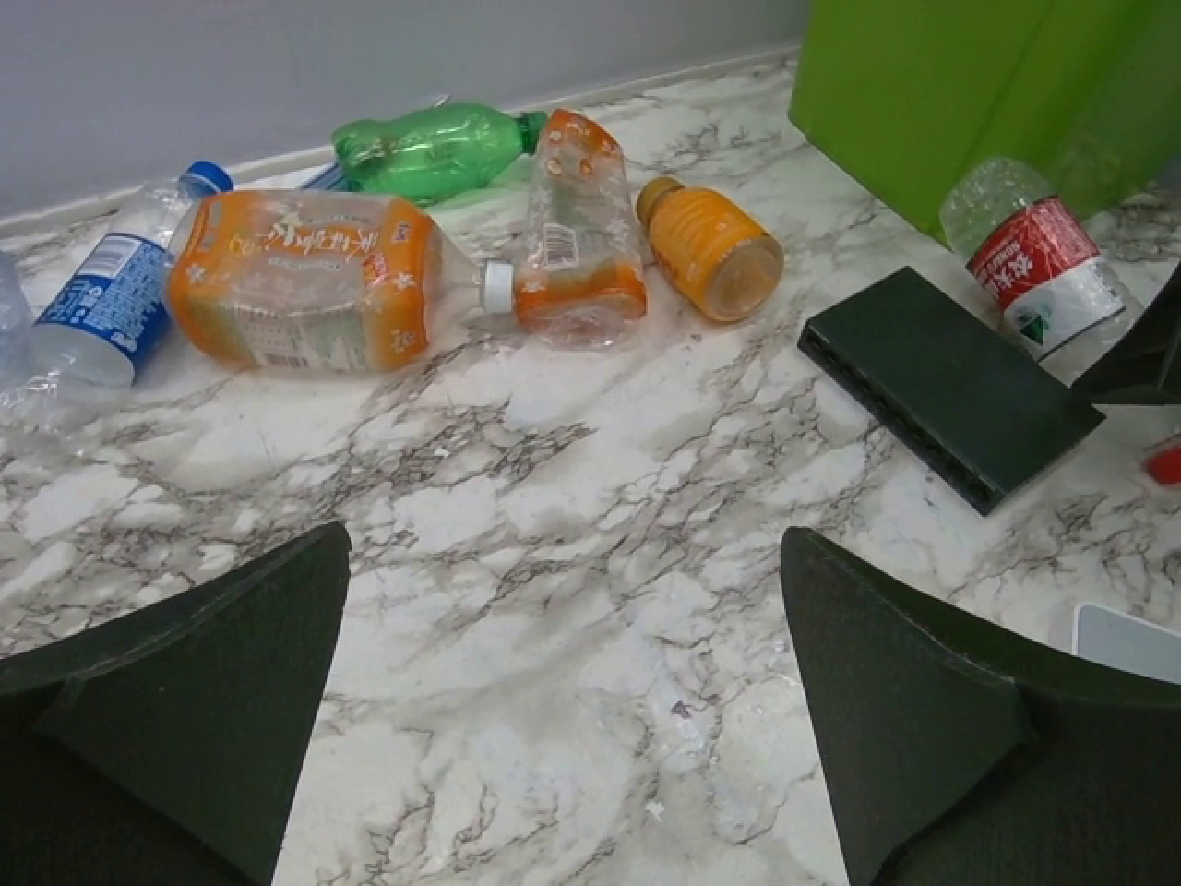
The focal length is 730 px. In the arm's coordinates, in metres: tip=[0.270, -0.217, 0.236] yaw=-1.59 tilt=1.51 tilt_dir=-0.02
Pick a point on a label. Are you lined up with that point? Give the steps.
Label: at (107, 299)
Where the gripper would land if it went straight down: (555, 784)
Gap right in the picture ≈ -0.266 m
Gap up in the picture ≈ 0.243 m
Picture right, in the arm's axes = (cos(yaw), sin(yaw)) = (cos(-1.59), sin(-1.59)) = (-0.019, -1.000)
Picture up, in the arm's axes = (-sin(yaw), cos(yaw)) = (1.000, -0.019)
Move = gap right · picture right + gap up · picture up = -0.266 · (-0.019, -1.000) + 0.243 · (1.000, -0.019) = (0.248, 0.261) m
Goal = tip + move = (0.270, -0.217) + (0.248, 0.261) = (0.518, 0.044) m
Length of the move = √(0.248² + 0.261²) = 0.360 m
Lined up (within 0.02 m)? 0.360 ≥ 0.02, so no
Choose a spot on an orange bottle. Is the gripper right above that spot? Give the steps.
Orange bottle: at (576, 290)
Where the gripper would land if it went straight down: (555, 784)
Gap right in the picture ≈ 0.005 m
Gap up in the picture ≈ 0.280 m
Picture right, in the arm's axes = (cos(yaw), sin(yaw)) = (cos(-1.59), sin(-1.59)) = (-0.019, -1.000)
Picture up, in the arm's axes = (-sin(yaw), cos(yaw)) = (1.000, -0.019)
Move = gap right · picture right + gap up · picture up = 0.005 · (-0.019, -1.000) + 0.280 · (1.000, -0.019) = (0.280, -0.010) m
Goal = tip + move = (0.270, -0.217) + (0.280, -0.010) = (0.550, -0.227) m
Length of the move = √(0.280² + (-0.010)²) = 0.280 m
Lined up (within 0.02 m)? 0.280 ≥ 0.02, so no
